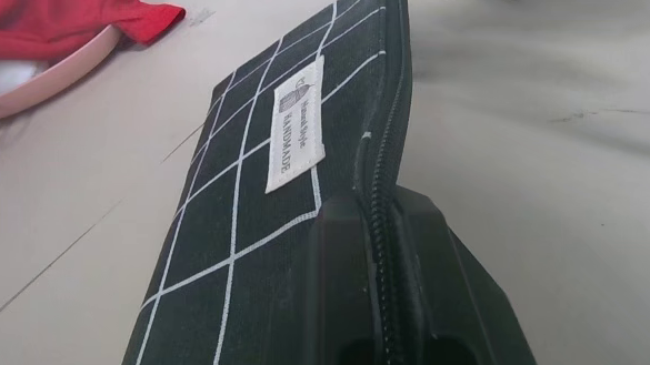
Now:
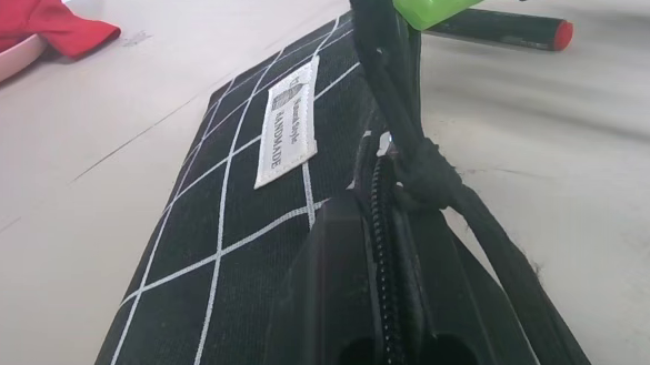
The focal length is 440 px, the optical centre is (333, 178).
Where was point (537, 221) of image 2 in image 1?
[648, 184]
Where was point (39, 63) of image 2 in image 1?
[116, 52]
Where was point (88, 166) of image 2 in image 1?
[161, 151]
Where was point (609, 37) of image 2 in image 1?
out of view
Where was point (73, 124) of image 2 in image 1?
[147, 110]
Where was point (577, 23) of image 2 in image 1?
out of view
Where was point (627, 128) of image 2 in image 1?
out of view
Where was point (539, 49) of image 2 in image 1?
out of view
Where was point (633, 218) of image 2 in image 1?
out of view
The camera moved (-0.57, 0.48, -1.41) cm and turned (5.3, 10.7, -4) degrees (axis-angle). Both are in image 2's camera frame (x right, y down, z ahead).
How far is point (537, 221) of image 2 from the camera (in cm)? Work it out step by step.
In image 1: (648, 184)
Lens distortion: small
Corrected for the turn = (648, 184) rotated by (-5.3, -10.7, 4) degrees = (537, 239)
Disparity in y = 239 - 221 = 18 px
Pixels from centre = 239 - 178 = 61 px
Depth = (focal length × move down - pixels from centre × move ahead) / disparity = (440 × 0.48 - 61 × (-1.41)) / 18 = (211.2 - (-86.01)) / 18 = 297.21 / 18 = 16.5 cm
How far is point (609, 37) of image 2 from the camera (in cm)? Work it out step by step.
In image 1: out of view, so can't triangulate
Estimated depth ≈ 26.4 cm
